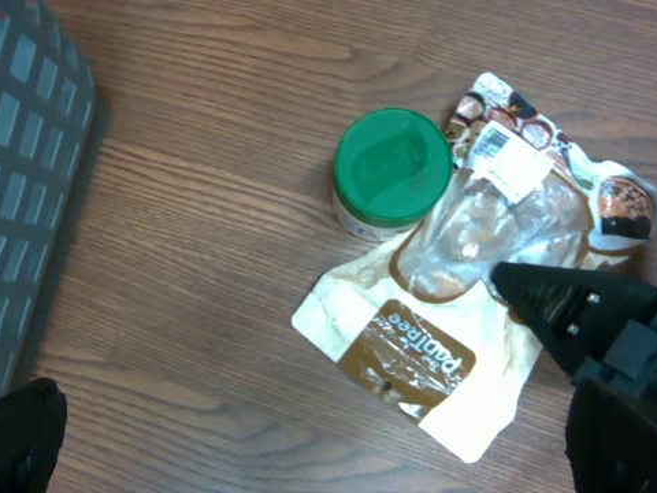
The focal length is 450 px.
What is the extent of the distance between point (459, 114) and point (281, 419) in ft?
0.84

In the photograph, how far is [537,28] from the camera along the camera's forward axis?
347 millimetres

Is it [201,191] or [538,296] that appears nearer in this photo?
[538,296]

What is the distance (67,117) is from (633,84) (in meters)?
0.40

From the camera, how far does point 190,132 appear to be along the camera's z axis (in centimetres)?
34.1

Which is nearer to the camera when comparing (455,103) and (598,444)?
(598,444)

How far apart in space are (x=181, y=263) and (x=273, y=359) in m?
0.10

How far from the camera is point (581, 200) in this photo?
0.32 m

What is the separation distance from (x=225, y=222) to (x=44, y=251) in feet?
0.40

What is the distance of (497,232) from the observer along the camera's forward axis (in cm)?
32.0

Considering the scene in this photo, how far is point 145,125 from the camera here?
0.34m

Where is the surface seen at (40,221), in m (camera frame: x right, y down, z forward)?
(-0.181, -0.016, 0.267)

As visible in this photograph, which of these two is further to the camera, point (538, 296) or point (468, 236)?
point (468, 236)

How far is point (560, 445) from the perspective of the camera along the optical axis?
308mm

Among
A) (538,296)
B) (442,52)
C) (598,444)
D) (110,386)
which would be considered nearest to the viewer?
(598,444)

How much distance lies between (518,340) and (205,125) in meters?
0.28

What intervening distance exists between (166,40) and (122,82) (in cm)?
4.9

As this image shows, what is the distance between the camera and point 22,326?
0.28 m

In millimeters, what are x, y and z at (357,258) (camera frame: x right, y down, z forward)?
(21, 8, 326)

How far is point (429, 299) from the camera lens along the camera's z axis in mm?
319

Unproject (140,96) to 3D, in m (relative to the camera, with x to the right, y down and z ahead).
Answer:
(-0.151, -0.120, 0.346)

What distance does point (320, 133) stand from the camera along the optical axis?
13.35 inches

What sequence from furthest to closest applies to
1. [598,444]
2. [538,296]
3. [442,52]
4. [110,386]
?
[442,52] → [110,386] → [538,296] → [598,444]
